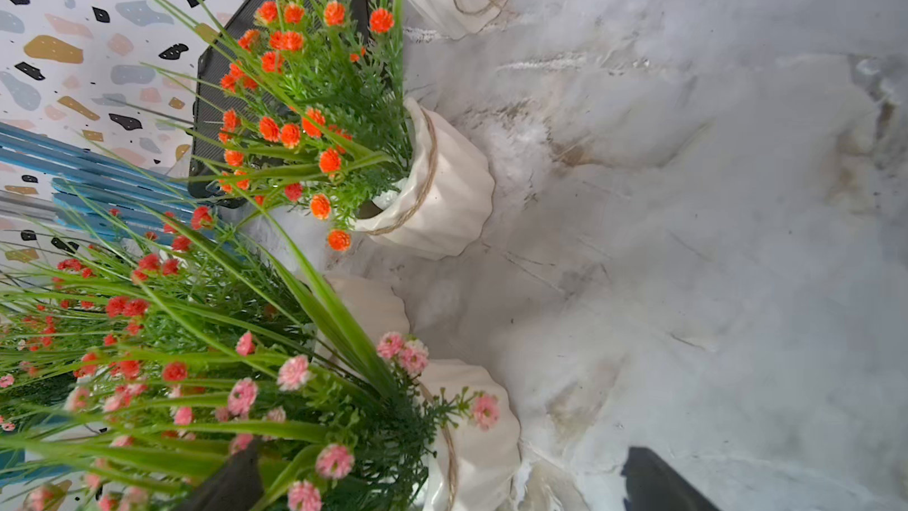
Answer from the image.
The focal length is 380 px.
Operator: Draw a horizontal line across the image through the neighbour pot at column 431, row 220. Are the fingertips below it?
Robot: Yes.
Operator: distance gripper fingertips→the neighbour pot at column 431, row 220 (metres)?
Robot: approx 0.158 metres
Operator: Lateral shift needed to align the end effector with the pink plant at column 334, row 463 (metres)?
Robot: 0.031 metres left.
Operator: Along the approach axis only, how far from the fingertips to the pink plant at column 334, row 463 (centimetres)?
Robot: 0.6 centimetres more.
